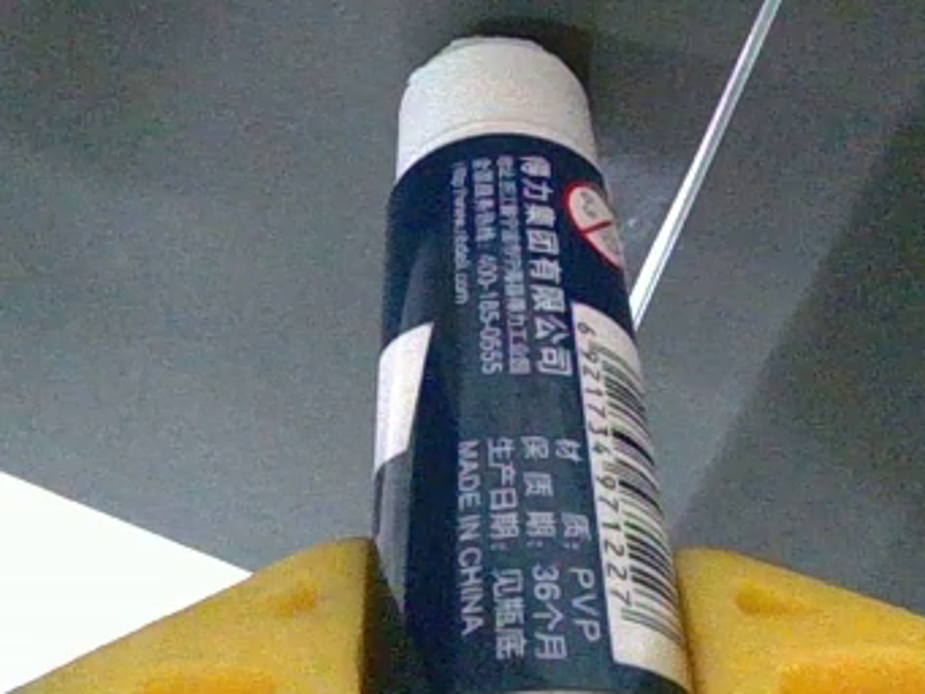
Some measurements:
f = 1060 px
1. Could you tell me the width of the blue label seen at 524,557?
2.3 cm
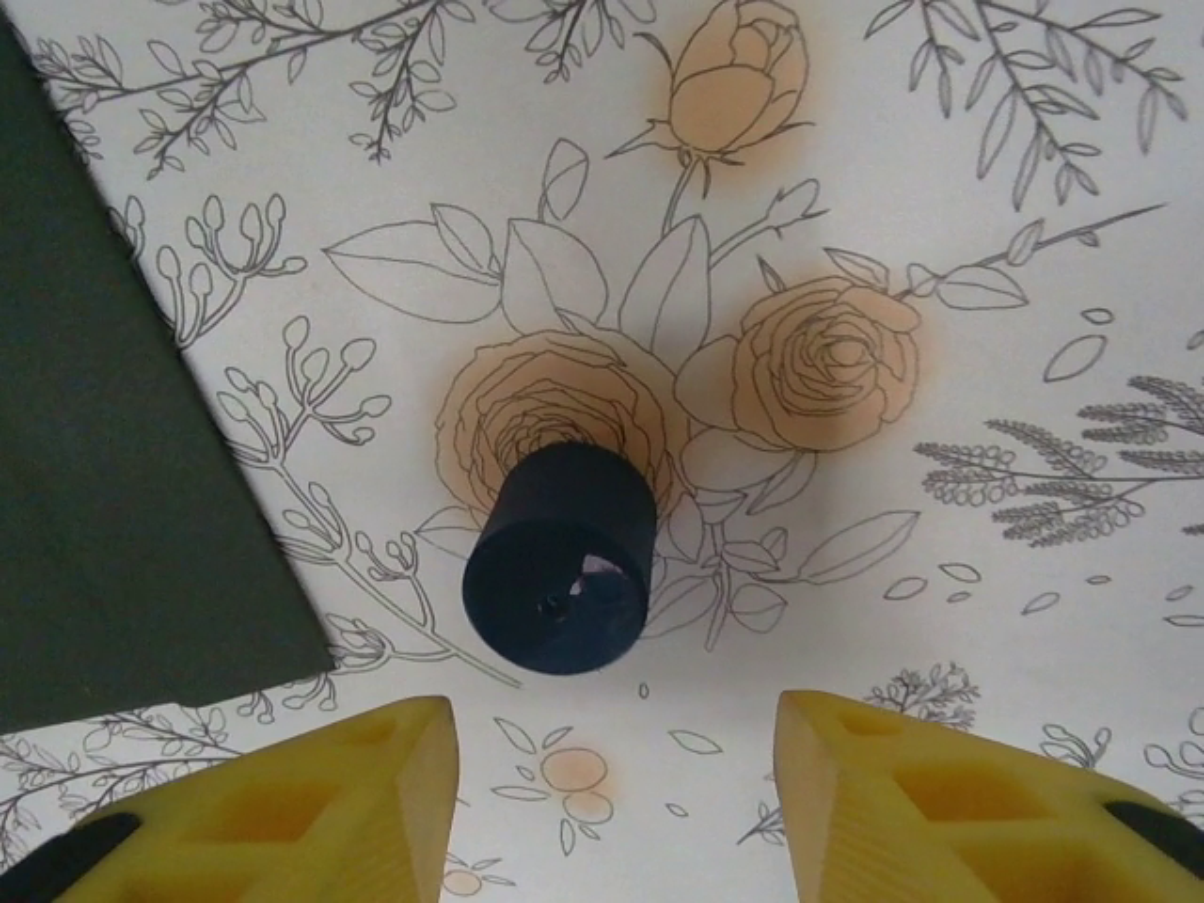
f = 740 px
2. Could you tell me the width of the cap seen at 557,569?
2.3 cm
